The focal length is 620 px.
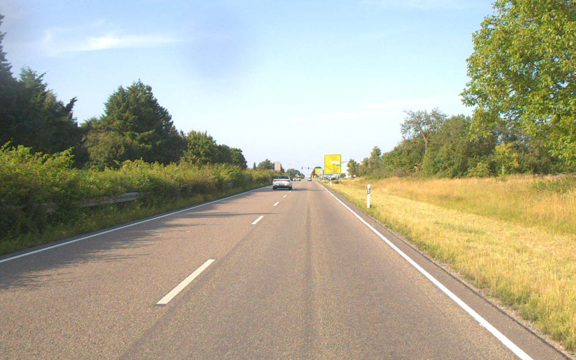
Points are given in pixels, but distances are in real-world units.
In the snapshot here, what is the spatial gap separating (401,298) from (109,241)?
29.3 feet

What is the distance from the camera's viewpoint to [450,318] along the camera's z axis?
6.77 meters

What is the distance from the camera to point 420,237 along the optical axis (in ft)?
50.0

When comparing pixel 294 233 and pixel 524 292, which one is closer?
pixel 524 292

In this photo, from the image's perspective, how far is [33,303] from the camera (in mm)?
7601

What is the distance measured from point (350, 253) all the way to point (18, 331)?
7425 millimetres

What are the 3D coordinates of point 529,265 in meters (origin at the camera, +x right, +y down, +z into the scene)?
(4.18, 1.41, 10.60)

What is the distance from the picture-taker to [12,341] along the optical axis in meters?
5.94

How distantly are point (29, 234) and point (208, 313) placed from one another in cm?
970

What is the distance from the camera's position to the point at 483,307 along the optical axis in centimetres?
732

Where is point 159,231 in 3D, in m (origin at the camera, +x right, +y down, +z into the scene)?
(-3.49, 1.33, 17.29)

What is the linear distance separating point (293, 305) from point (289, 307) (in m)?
0.24

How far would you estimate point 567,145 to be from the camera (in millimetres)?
22355

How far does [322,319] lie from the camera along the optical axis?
264 inches

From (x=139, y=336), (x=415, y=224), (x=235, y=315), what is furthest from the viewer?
(x=415, y=224)

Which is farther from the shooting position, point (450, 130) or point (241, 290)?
point (450, 130)

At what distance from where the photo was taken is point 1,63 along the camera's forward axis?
5682 centimetres

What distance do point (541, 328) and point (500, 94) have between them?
22.2m

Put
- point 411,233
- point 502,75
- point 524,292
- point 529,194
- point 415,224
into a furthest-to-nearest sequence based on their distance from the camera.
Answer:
point 529,194, point 502,75, point 415,224, point 411,233, point 524,292

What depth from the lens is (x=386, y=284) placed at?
8.96 meters

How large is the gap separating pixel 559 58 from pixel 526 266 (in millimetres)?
17467

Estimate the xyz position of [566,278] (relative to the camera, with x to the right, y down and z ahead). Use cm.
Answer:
(401, 136, 880)

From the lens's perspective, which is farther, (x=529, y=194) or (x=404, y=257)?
(x=529, y=194)
